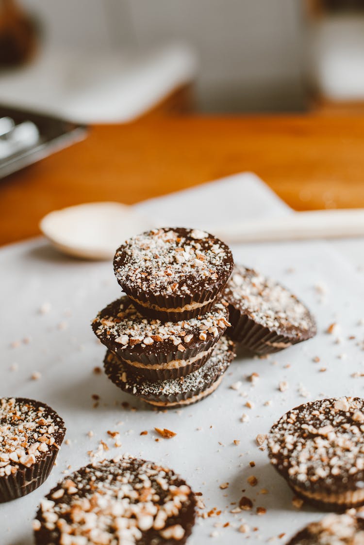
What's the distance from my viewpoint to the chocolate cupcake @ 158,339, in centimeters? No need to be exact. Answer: Maybe 41 centimeters.
